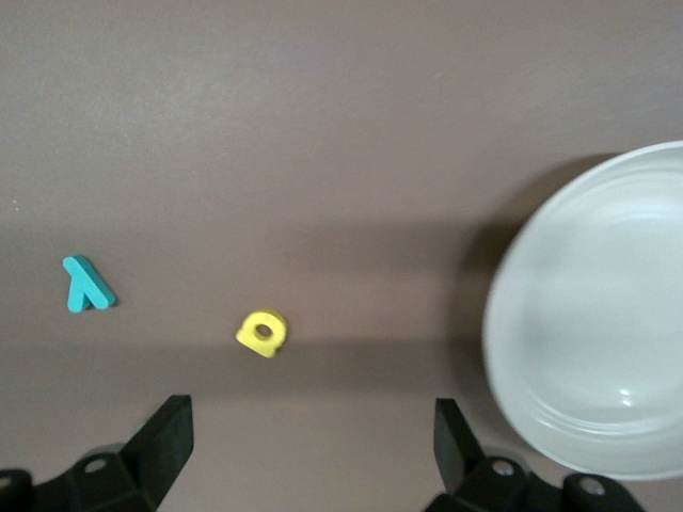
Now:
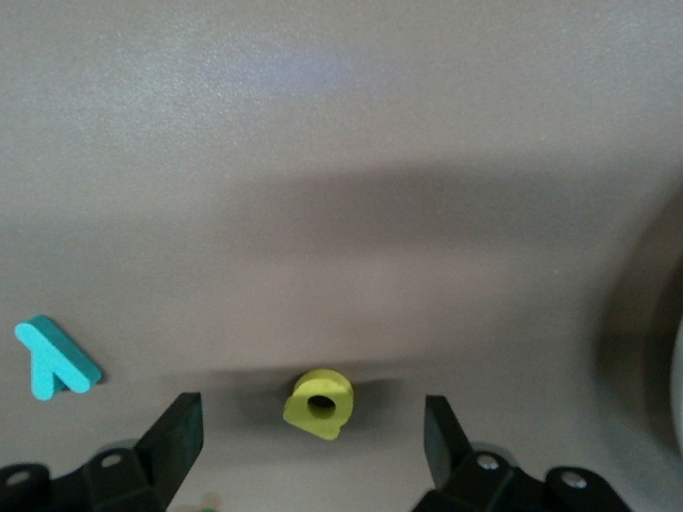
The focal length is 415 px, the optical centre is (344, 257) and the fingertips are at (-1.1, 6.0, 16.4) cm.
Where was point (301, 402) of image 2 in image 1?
[249, 327]
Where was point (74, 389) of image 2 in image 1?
[96, 307]
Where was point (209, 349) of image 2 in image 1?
[191, 286]
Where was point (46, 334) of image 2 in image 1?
[83, 267]
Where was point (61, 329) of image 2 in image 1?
[92, 265]
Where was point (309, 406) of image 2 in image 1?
[255, 330]
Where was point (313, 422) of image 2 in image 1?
[256, 343]
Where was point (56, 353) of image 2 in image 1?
[88, 280]
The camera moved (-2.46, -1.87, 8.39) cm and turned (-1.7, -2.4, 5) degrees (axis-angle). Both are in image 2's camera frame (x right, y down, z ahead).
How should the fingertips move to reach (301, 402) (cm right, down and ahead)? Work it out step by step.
Match in image 1: (249, 327)
Lens distortion: small
With the camera's turn undone = (249, 327) rotated by (1.7, 2.4, -5) degrees = (273, 321)
Shift in y = 321 - 402 = -81 px
Pixels from centre = 321 - 257 = 64 px
Depth = (focal length · move down - pixels from centre · move ahead) / shift = (415 · (-1.87) - 64 · 8.39) / (-81) = (-776.05 - 536.96) / (-81) = -1313.01 / (-81) = 16.2 cm
Right of the camera = (x - centre x) · depth / focal length = (301 - 344) · 16.2 / 415 = -1.7 cm
Down from the camera = (y - centre y) · depth / focal length = (402 - 257) · 16.2 / 415 = 5.7 cm
From the fingertips = (right, down, depth) - fingertips = (-1.7, 5.7, 16.2) - (-1.1, 6.0, 16.4) = (-0.6, -0.3, -0.2) cm
Between the fingers? yes
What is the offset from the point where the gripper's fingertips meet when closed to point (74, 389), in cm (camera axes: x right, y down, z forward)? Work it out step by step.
Match in image 1: (96, 307)
Lens distortion: small
With the camera's turn undone = (96, 307) rotated by (1.7, 2.4, -5) degrees = (124, 314)
Shift in y = 314 - 389 = -75 px
Pixels from centre = 314 - 257 = 57 px
Depth = (focal length · move down - pixels from centre · move ahead) / shift = (415 · (-1.87) - 57 · 8.39) / (-75) = (-776.05 - 478.23) / (-75) = -1254.28 / (-75) = 16.7 cm
Right of the camera ≈ -11.0 cm
Down from the camera ≈ 5.4 cm
From the fingertips = (right, down, depth) - fingertips = (-11.0, 5.4, 16.7) - (-1.1, 6.0, 16.4) = (-9.9, -0.6, 0.3) cm
Between the fingers? no
